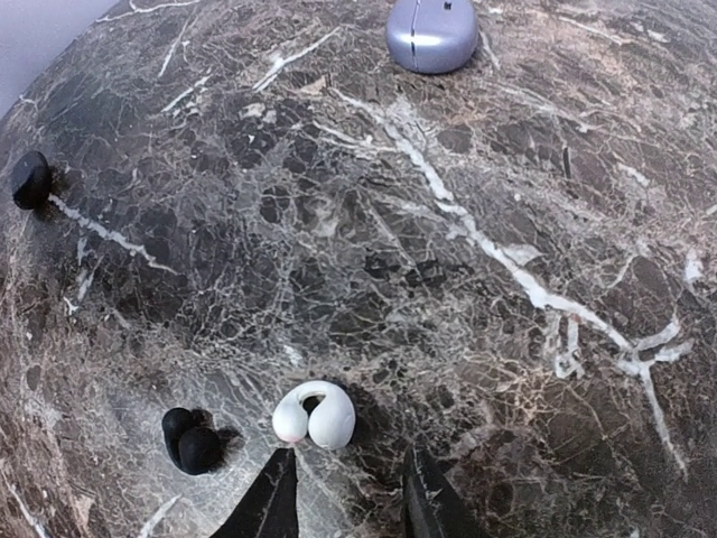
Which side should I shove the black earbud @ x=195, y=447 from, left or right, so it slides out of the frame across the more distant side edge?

left

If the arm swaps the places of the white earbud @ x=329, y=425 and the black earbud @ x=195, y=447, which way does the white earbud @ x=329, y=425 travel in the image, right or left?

left

